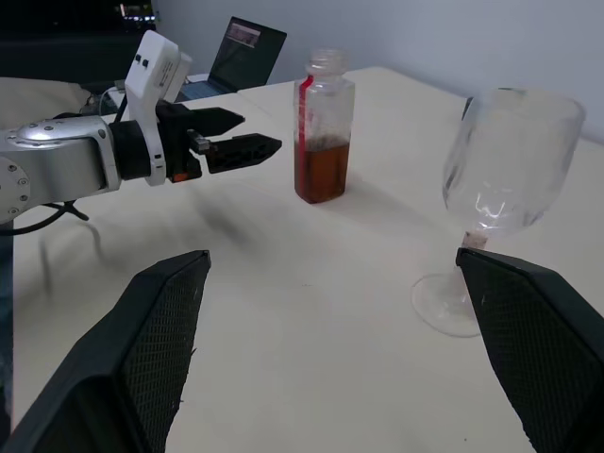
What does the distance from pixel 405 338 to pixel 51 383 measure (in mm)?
273

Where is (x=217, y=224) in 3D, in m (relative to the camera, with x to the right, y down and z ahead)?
(-0.089, -0.003, 0.411)

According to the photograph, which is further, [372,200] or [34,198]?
[372,200]

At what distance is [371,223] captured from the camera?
41.6cm

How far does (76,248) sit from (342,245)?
272mm

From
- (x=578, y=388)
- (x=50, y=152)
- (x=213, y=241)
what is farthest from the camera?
(x=213, y=241)

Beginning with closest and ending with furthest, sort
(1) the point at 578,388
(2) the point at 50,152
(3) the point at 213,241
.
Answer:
(1) the point at 578,388
(2) the point at 50,152
(3) the point at 213,241

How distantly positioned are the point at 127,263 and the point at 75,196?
0.300ft

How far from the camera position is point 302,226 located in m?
0.409

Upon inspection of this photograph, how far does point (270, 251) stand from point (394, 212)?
15.5 centimetres

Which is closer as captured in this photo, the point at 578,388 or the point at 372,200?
the point at 578,388

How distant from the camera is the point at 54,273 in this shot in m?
0.352

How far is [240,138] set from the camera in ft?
1.073

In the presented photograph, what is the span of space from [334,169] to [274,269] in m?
0.139

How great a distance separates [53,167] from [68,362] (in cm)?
26.8

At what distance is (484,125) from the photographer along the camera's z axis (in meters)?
0.211

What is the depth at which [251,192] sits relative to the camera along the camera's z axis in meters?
0.461

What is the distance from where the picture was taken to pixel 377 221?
1.369ft

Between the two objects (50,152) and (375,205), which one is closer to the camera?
(50,152)

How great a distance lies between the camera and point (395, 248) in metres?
0.380

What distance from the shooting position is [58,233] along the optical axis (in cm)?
39.7

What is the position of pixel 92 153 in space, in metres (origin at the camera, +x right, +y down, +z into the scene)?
(-0.160, -0.057, 0.286)

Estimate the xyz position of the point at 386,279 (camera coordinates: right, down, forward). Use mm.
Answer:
(82, 49, 343)
